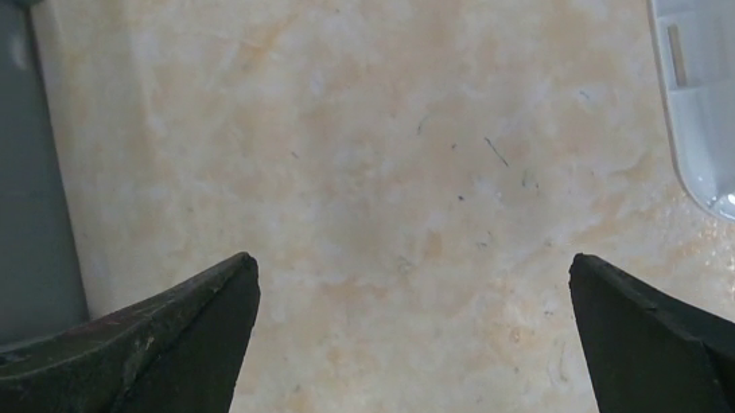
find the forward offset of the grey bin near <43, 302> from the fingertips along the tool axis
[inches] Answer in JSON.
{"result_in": 4.9}
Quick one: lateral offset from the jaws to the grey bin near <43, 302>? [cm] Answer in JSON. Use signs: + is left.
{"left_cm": 30.8}
